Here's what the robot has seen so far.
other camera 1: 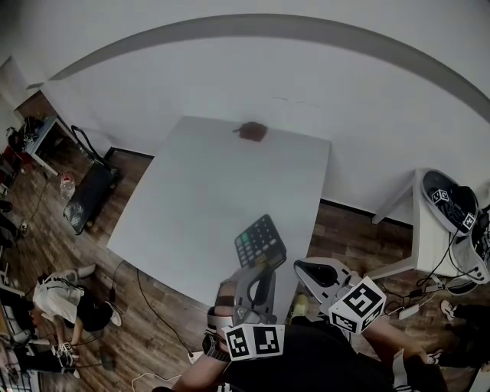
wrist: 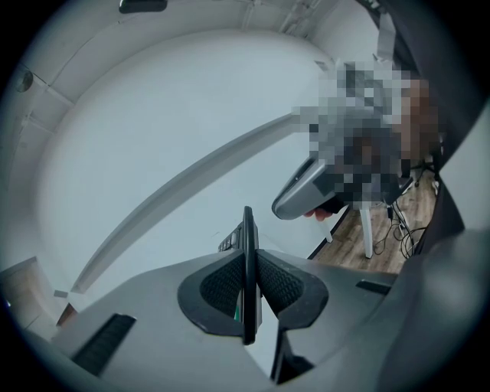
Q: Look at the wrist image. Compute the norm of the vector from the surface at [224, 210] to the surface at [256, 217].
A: 25.7 cm
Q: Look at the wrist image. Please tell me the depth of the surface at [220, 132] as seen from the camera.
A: 69.0 cm
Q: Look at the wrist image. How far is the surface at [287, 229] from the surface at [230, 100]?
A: 116.6 cm
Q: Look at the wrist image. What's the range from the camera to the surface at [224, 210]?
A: 85.2 cm
